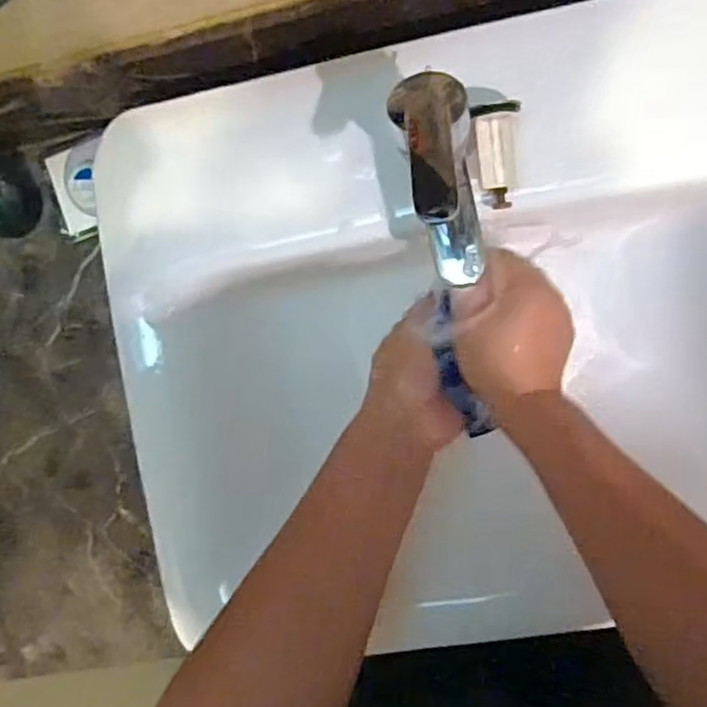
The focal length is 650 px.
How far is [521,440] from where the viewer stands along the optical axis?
41.1cm

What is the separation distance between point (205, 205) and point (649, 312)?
0.37 m

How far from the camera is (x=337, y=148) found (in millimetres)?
479

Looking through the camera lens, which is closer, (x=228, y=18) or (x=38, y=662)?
(x=228, y=18)

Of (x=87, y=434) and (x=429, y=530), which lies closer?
(x=429, y=530)

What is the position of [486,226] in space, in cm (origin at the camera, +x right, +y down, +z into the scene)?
(9.9, -9.4, 47.2)

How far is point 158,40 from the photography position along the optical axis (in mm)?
498

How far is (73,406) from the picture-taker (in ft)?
2.09

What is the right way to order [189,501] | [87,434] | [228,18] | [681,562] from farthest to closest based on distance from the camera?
1. [87,434]
2. [189,501]
3. [228,18]
4. [681,562]

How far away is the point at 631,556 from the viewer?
0.35 m

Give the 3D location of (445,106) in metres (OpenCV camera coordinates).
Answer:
(0.051, -0.134, 0.348)

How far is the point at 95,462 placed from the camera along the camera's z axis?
0.64 m

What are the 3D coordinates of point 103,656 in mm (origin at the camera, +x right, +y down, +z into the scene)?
(-236, 288, 657)

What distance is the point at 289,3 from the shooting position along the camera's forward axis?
477 mm

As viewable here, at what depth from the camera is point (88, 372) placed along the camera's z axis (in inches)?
24.88

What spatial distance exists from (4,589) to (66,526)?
91 millimetres

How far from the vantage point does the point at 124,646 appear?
2.145 ft

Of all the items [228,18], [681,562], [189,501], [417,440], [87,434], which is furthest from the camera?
[87,434]

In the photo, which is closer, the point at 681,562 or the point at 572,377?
the point at 681,562

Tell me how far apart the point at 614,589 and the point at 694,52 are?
365 millimetres

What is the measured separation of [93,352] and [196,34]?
0.30 metres

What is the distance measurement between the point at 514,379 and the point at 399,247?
0.14 metres

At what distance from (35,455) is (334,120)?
42.8 cm
